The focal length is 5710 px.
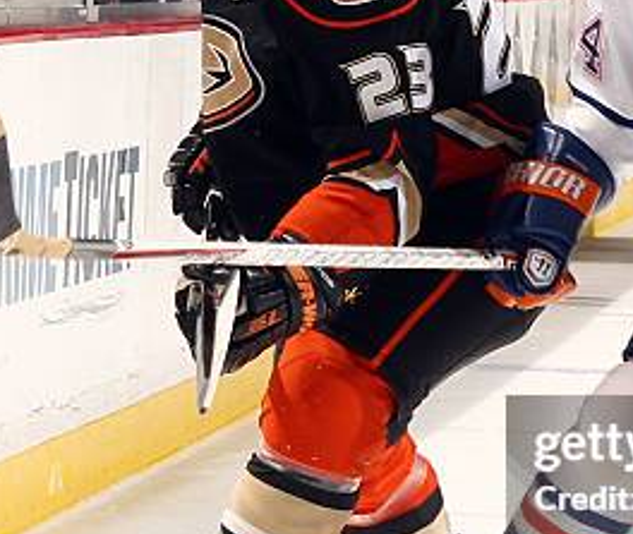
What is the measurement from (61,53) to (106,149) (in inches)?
19.2

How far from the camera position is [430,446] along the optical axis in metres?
11.1

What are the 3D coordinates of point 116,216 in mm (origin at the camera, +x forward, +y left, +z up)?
(10515, 368, 93)

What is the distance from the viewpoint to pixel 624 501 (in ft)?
21.0

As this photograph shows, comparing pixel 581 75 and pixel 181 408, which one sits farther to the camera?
pixel 181 408

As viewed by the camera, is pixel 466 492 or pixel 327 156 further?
pixel 466 492

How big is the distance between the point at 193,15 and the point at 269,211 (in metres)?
5.07

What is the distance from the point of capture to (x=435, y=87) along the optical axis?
662 cm

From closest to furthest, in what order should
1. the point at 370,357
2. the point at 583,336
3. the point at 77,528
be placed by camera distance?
the point at 370,357
the point at 77,528
the point at 583,336

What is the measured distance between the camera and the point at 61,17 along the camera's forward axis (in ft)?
34.3

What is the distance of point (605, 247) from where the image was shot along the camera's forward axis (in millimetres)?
18679

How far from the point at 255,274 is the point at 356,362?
0.50ft

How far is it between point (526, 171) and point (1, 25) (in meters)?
3.28

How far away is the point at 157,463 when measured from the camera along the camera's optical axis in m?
10.8

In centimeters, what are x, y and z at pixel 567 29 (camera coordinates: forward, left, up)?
(1996, -88, 83)

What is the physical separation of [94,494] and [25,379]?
66 cm

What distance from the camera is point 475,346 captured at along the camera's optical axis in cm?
672

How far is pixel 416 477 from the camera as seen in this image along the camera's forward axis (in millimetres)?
6987

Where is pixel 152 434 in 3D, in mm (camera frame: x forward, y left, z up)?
(10796, 310, -317)

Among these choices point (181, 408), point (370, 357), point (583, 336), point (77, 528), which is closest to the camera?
point (370, 357)

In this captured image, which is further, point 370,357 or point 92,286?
point 92,286

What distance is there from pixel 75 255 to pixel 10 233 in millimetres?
123

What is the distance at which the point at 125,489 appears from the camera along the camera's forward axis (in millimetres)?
10279
